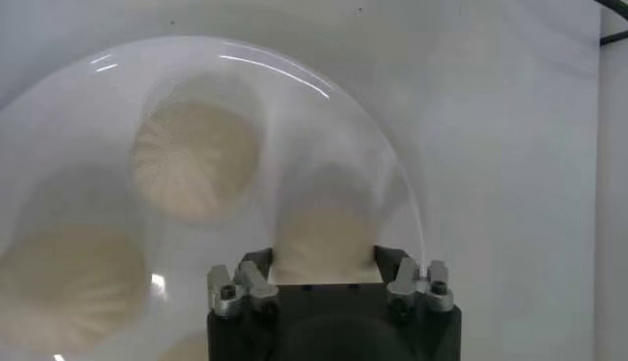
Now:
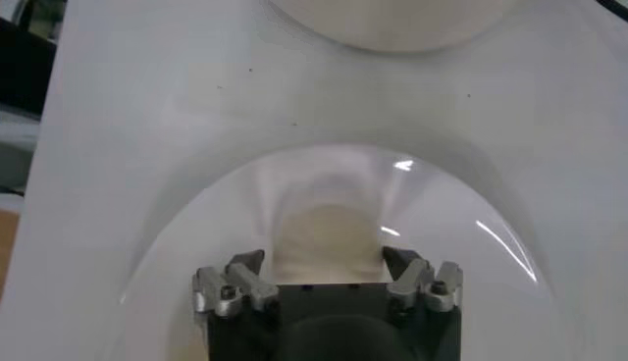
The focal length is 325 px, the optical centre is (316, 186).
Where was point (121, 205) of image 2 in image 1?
out of view
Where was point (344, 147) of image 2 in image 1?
[214, 39]
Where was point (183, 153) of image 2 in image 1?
[39, 42]
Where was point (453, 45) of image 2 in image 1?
out of view
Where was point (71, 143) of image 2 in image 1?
out of view
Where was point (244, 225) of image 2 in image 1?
[105, 119]
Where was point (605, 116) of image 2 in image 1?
[489, 38]
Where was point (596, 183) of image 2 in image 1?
[474, 101]
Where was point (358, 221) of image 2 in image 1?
[231, 120]
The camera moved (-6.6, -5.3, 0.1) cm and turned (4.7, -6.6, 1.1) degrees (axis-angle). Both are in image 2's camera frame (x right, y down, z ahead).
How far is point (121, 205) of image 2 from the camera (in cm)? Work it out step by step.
In image 1: out of view, so can't triangulate
Estimated depth: about 24.8 cm
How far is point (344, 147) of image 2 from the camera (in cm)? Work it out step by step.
In image 1: (214, 39)
Lens distortion: small
With the camera's turn undone = (214, 39) rotated by (-4.7, 6.6, -1.1) degrees = (254, 75)
Parallax in x = 254 - 344 = -90 px
Pixels from centre = 254 - 316 = -62 px
Depth = (focal length * move right - pixels from centre * move ahead) / parallax = (325 * (-6.6) - (-62) * 0.1) / (-90) = (-2145 - (-6.2)) / (-90) = -2138.8 / (-90) = 23.8 cm
